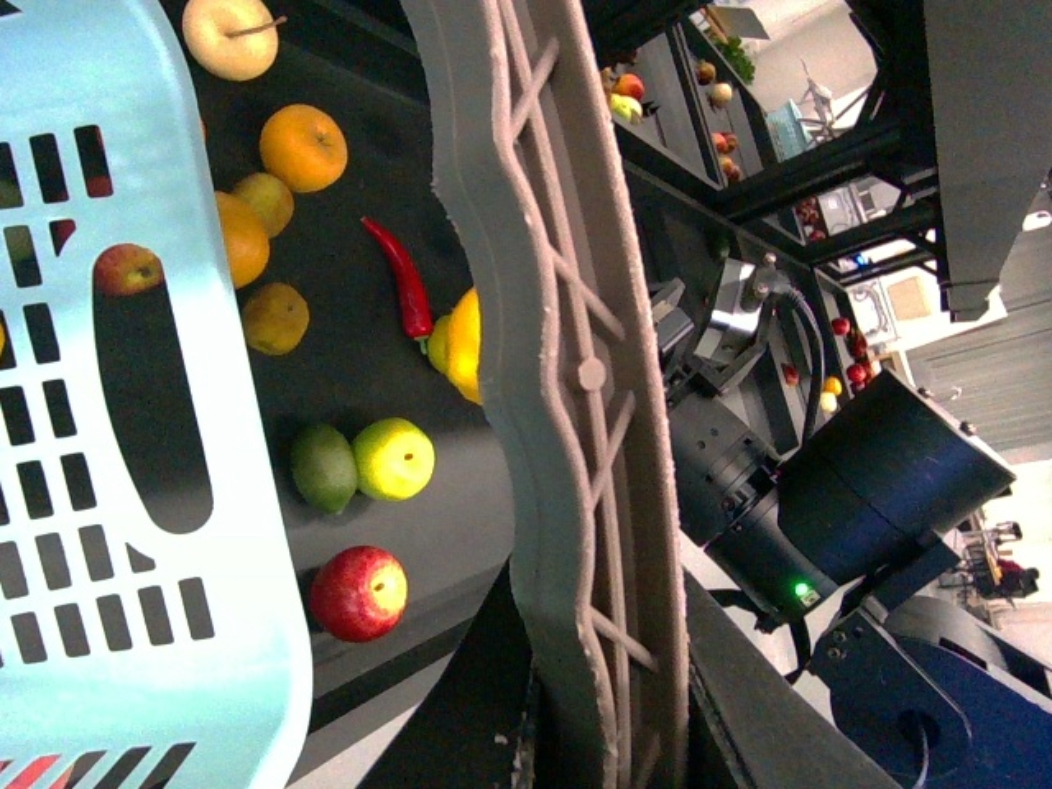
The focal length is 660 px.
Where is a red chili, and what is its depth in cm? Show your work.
Position in the image: (418, 324)
Endpoints: (382, 225), (425, 337)
Size in the image = √((425 - 382)² + (337 - 225)²) = 120 px
Actual size ≈ 13.1 cm
Depth = focal length × actual size / size in the image = 660 × 13.1 / 120 = 72.0 cm
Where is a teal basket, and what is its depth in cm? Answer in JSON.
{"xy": [155, 648], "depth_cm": 24.6}
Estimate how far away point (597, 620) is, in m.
0.06
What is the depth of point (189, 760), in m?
0.21
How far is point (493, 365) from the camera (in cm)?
6.9
